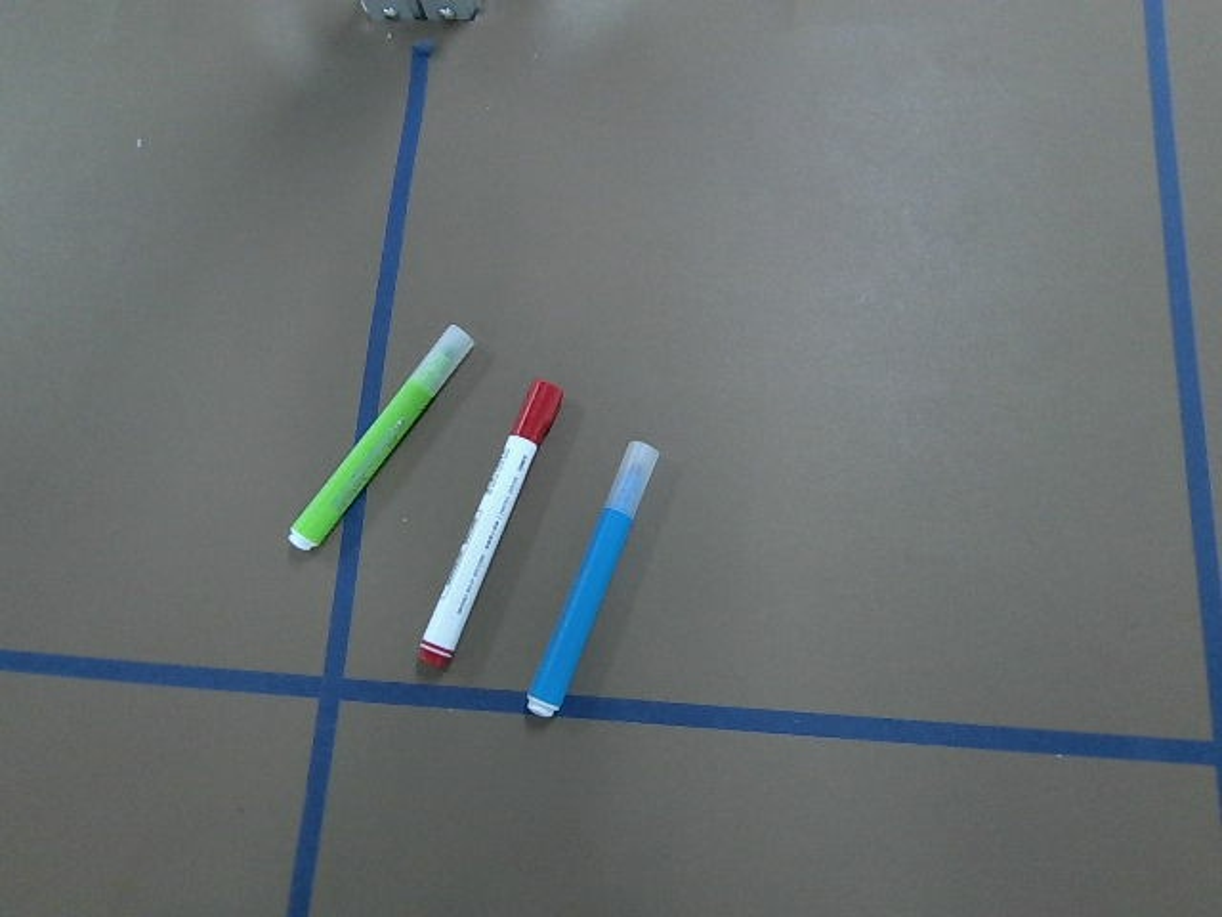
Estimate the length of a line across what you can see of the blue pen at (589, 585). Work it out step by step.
Physical size ≈ 13.2 cm
Edge pixels: (538, 713), (647, 446)
Apparent size = √((647 - 538)² + (713 - 446)²) = 288 px
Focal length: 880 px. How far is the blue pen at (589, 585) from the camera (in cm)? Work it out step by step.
Depth = focal length × physical size / apparent size = 880 × 13.2 / 288 = 40.3 cm
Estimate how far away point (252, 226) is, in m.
0.487
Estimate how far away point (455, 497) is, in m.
0.434
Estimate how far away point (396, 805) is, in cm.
39.7
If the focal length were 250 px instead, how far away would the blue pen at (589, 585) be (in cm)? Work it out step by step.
Depth = focal length × physical size / apparent size = 250 × 13.2 / 288 = 11.5 cm
